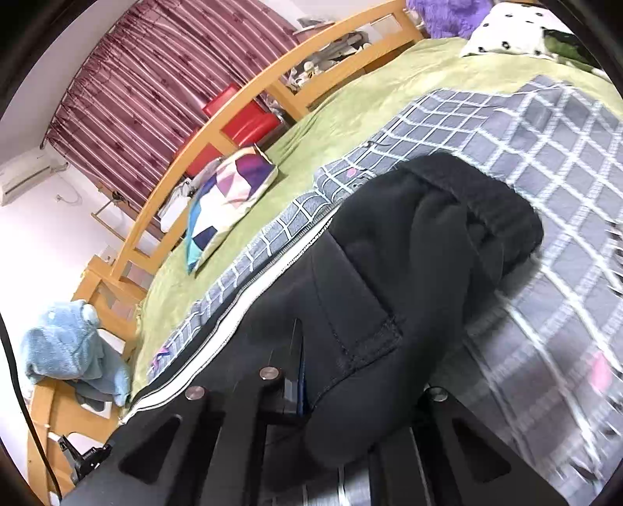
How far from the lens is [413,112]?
1.094ft

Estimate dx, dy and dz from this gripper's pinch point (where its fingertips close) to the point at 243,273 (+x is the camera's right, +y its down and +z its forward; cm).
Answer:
(-12.6, -2.2, 27.3)

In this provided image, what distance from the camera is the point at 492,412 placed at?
9.8cm

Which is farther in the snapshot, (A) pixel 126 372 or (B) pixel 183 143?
(B) pixel 183 143

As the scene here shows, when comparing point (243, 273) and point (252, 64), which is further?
point (252, 64)

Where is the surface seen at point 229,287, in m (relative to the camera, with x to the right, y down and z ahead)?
(-0.155, 0.039, 0.409)

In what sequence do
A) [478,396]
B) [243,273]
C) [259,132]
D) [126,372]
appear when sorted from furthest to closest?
[259,132], [126,372], [243,273], [478,396]

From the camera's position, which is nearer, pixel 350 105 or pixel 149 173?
pixel 350 105

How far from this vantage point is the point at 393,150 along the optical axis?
12.15 inches

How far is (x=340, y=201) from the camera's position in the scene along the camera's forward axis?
1.051 ft

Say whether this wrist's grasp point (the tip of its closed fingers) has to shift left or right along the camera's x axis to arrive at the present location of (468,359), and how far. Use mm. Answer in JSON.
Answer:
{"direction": "right", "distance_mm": 102}

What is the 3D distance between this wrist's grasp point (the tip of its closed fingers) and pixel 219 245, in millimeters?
526

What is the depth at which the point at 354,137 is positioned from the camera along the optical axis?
43.4cm

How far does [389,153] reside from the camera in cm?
31.3

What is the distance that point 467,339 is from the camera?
0.453ft

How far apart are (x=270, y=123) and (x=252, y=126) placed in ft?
0.707

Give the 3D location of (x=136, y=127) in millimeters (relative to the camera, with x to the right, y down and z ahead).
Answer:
(-1661, -1273, 1480)

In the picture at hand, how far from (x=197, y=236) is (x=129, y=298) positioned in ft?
2.590

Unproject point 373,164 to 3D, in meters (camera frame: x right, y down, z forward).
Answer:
(0.084, -0.147, 0.323)

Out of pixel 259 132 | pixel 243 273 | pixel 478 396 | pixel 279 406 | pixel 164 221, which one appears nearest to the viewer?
pixel 279 406

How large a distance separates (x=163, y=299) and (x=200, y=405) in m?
0.868

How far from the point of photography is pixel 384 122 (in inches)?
15.50

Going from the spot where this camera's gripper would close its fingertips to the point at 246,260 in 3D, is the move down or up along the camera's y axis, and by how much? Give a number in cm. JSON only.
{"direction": "up", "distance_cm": 4.5}

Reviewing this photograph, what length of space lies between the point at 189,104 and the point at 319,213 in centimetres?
211.5

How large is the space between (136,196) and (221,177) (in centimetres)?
203.4

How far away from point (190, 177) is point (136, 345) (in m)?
1.522

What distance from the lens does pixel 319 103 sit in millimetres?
749
